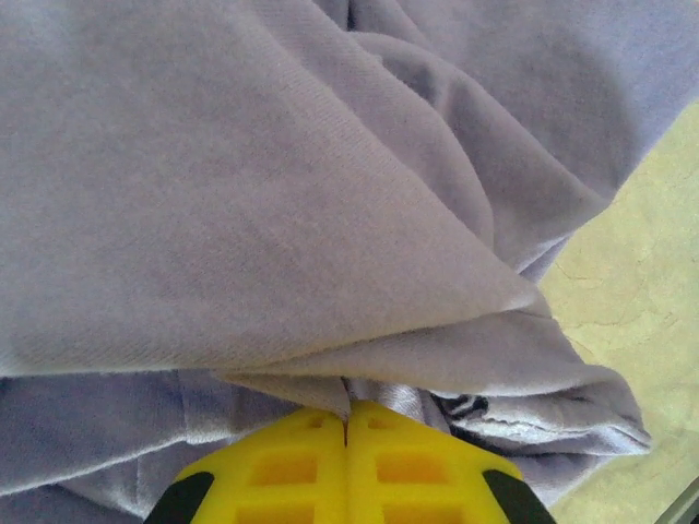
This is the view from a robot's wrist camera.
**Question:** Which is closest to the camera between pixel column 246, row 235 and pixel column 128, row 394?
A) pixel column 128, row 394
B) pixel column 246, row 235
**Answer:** B

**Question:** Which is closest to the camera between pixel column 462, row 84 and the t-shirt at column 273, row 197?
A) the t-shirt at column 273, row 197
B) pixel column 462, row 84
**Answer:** A

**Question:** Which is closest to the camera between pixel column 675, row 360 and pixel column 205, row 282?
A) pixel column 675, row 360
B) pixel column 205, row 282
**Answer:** B

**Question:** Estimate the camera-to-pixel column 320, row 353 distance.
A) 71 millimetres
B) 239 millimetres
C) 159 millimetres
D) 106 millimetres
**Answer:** A

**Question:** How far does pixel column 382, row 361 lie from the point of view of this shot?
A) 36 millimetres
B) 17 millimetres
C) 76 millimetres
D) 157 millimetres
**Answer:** C

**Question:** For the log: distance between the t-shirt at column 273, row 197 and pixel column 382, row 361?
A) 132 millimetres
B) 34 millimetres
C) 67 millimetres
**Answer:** B

